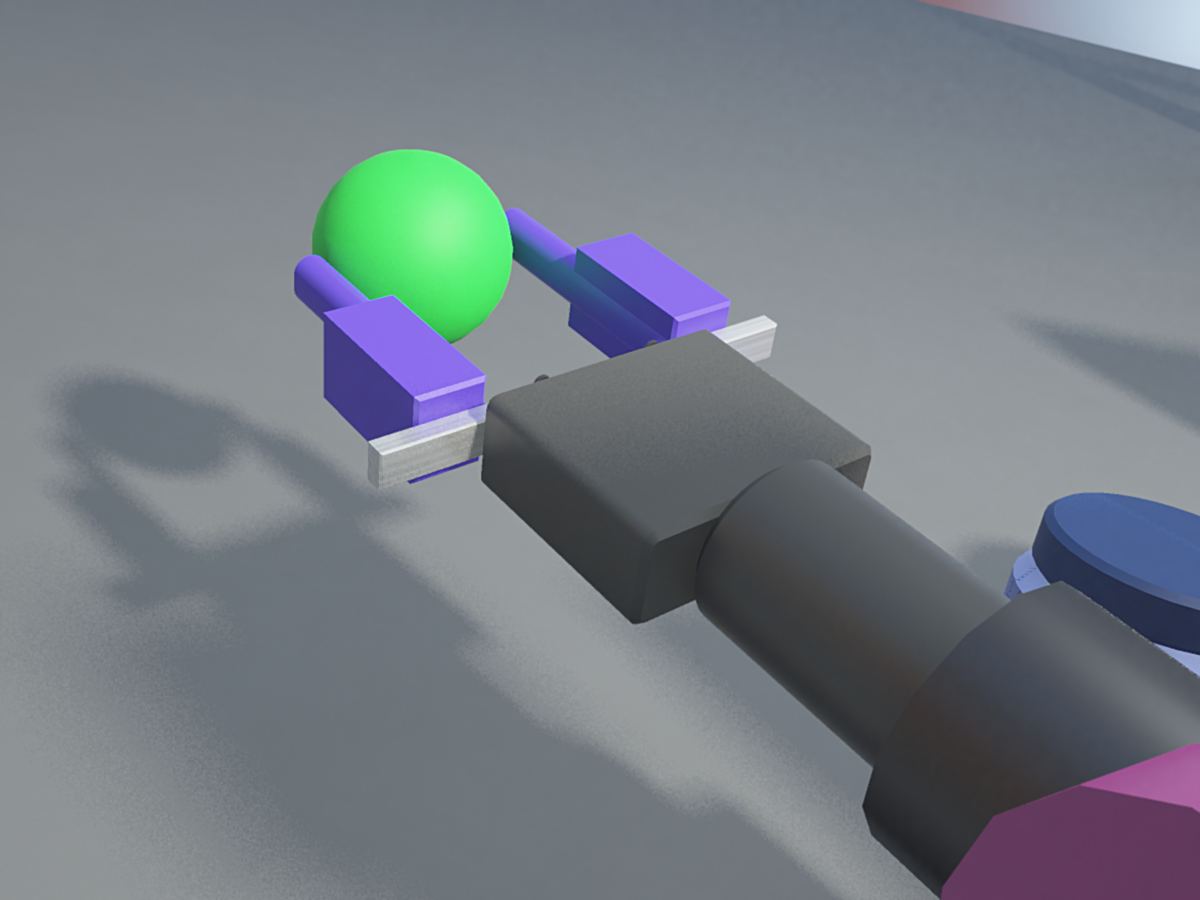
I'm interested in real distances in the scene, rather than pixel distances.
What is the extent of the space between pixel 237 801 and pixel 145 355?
312 mm

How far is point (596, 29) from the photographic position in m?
2.15

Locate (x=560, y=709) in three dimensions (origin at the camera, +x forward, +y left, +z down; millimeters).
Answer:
(443, 12, 79)

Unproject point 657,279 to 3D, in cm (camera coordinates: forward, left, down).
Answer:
(39.2, -1.5, -4.6)

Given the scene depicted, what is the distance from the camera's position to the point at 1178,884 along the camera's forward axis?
212mm

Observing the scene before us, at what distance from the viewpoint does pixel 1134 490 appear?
737 millimetres

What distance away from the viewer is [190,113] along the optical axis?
42.90 inches

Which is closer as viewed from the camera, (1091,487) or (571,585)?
(571,585)

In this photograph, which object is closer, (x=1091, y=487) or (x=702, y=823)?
(x=702, y=823)

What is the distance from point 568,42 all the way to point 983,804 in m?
1.80

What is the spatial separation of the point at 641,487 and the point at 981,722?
9.2 centimetres

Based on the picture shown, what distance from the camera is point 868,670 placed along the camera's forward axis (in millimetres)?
280

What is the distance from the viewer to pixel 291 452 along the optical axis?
0.57 metres

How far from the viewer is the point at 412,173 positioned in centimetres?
39.4

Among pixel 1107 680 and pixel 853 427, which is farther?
pixel 853 427

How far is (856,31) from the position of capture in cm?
311.7

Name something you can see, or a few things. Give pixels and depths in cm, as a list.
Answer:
- ball (418, 238): 38.8 cm

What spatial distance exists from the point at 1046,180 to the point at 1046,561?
1.38 meters
